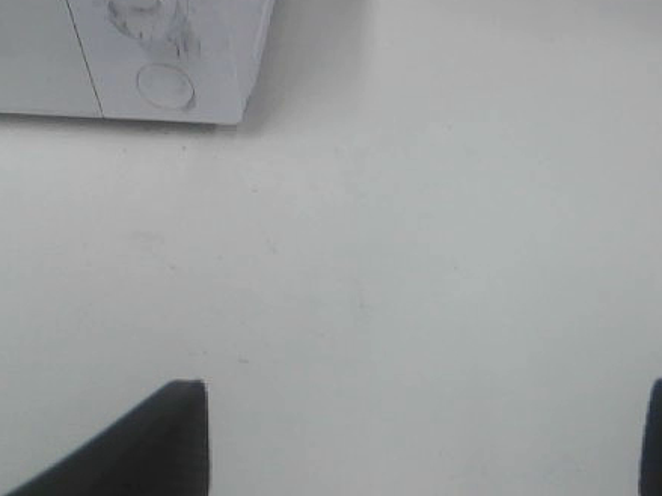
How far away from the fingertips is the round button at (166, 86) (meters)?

~0.43 meters

